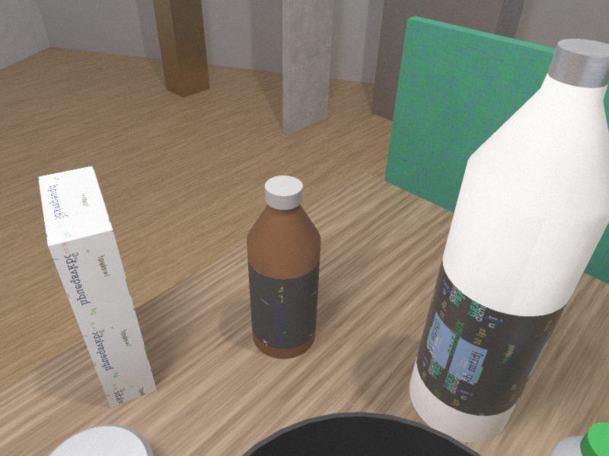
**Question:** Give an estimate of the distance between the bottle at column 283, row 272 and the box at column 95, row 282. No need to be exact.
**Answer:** ~0.14 metres

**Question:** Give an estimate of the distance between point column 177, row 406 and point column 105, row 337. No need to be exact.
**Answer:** ~0.10 metres

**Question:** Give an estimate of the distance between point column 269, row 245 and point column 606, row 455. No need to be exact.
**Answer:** ~0.26 metres

